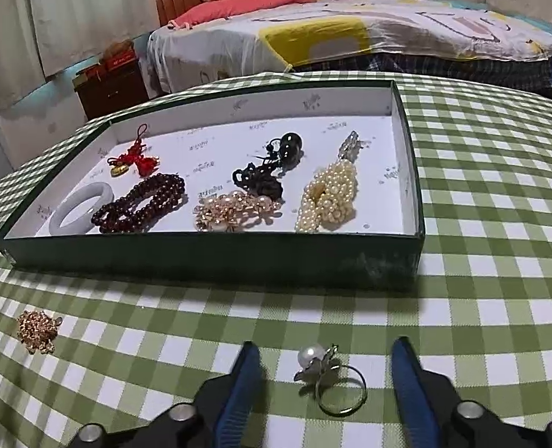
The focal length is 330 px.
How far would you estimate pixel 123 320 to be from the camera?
0.518 feet

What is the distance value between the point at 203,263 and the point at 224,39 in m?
0.657

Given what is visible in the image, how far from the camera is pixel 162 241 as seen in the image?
14.8 cm

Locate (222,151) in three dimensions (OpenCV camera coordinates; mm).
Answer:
(-47, -64, 277)

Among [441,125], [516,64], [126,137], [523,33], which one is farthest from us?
[523,33]

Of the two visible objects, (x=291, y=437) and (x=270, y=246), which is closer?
(x=291, y=437)

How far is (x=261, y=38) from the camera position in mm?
504

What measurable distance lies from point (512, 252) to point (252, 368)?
14.4cm

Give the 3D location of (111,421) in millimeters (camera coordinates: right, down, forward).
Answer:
(-79, 84, 114)

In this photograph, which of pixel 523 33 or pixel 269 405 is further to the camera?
pixel 523 33

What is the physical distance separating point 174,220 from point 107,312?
0.076 meters

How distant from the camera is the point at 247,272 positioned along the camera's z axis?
0.152m

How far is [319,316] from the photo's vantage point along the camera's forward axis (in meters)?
0.138

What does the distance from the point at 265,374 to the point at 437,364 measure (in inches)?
2.74

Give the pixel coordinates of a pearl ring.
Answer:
(332,377)

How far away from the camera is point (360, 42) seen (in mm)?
555

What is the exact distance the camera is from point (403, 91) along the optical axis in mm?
320

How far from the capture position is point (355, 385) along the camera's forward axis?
11.0cm

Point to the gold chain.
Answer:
(36, 329)
